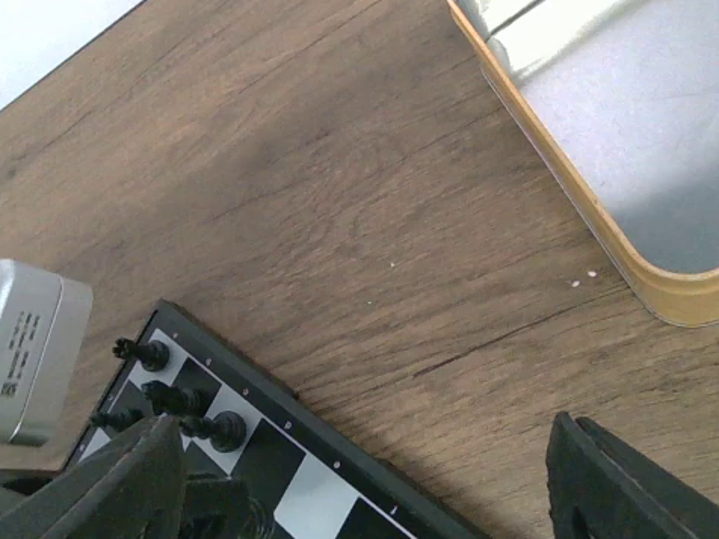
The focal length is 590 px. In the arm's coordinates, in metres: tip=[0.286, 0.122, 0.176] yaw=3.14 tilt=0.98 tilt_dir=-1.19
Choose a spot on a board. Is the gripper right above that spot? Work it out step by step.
Board: pixel (360, 538)
Spot straight below the gripper: (572, 494)
Offset right in the image: about -0.083 m
Offset up in the image: about -0.016 m
Image right, in the arm's axes = (cos(yaw), sin(yaw)) = (cos(3.14), sin(3.14)) = (-1.000, 0.002)
Image up, in the arm's axes = (-sin(yaw), cos(yaw)) = (-0.002, -1.000)
Move = offset right * image right + offset up * image up = -0.083 * (-1.000, 0.002) + (-0.016) * (-0.002, -1.000) = (0.083, 0.016) m
Target = tip + move = (0.286, 0.122) + (0.083, 0.016) = (0.369, 0.138) m
Distance to move = sqrt(0.083^2 + 0.016^2) = 0.085 m
Lined up (within 0.02 m)? 0.085 >= 0.02, so no
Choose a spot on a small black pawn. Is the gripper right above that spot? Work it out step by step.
Small black pawn: pixel (225, 431)
Spot straight below the gripper: (572, 494)
Offset right in the image: about -0.148 m
Offset up in the image: about 0.029 m
Image right, in the arm's axes = (cos(yaw), sin(yaw)) = (cos(3.14), sin(3.14)) = (-1.000, 0.002)
Image up, in the arm's axes = (-sin(yaw), cos(yaw)) = (-0.002, -1.000)
Move = offset right * image right + offset up * image up = -0.148 * (-1.000, 0.002) + 0.029 * (-0.002, -1.000) = (0.148, -0.029) m
Target = tip + move = (0.286, 0.122) + (0.148, -0.029) = (0.434, 0.093) m
Distance to move = sqrt(0.148^2 + (-0.029)^2) = 0.151 m
Lined up (within 0.02 m)? 0.151 >= 0.02, so no
